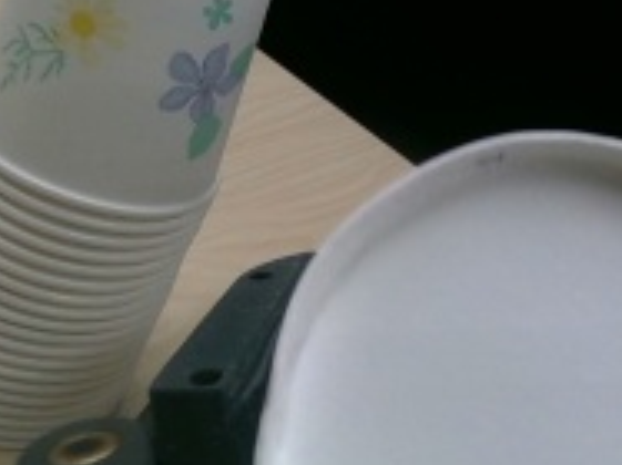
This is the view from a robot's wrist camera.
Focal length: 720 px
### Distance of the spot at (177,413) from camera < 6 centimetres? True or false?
false

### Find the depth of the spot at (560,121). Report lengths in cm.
91.8 centimetres

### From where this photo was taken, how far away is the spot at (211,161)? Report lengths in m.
0.220 metres

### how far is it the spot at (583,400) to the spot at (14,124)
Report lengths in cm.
16.9 centimetres

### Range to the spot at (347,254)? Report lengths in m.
0.079 metres

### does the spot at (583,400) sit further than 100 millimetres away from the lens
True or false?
false

